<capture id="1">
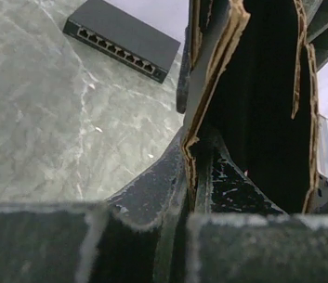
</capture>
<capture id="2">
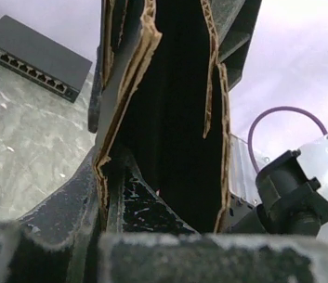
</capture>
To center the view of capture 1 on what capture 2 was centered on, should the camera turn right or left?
right

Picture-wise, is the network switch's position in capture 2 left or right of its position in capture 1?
left

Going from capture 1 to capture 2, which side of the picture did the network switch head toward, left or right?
left

